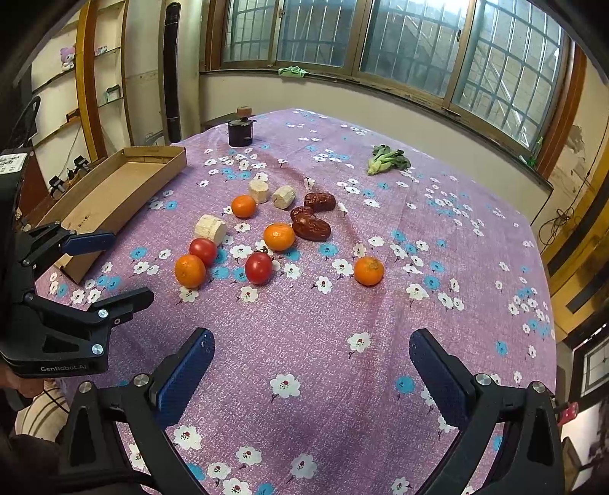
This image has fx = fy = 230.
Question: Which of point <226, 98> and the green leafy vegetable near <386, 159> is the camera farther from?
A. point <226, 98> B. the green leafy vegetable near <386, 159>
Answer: A. point <226, 98>

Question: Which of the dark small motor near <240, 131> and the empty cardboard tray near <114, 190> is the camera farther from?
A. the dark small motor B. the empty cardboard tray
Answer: A. the dark small motor

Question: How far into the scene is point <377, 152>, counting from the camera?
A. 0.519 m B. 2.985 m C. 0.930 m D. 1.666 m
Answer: A. 0.519 m

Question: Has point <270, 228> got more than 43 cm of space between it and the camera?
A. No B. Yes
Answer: A. No

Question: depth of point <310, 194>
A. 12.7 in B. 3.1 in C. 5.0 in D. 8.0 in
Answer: A. 12.7 in

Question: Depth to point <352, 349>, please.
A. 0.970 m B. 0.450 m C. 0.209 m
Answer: C. 0.209 m

